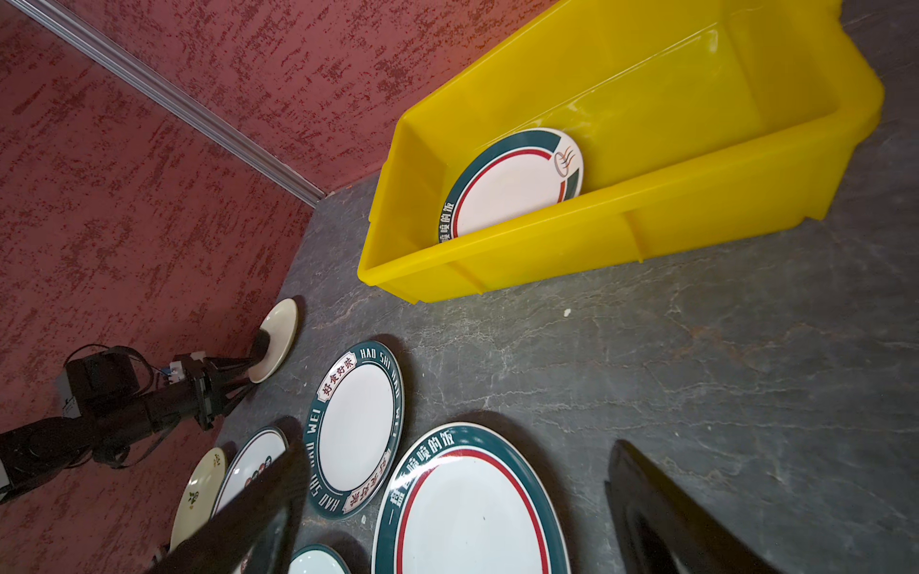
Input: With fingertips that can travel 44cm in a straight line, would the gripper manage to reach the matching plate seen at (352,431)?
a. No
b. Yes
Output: b. Yes
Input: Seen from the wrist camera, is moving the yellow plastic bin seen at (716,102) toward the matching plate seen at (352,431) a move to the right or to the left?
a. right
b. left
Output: b. left
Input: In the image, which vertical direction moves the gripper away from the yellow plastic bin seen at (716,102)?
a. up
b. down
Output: b. down
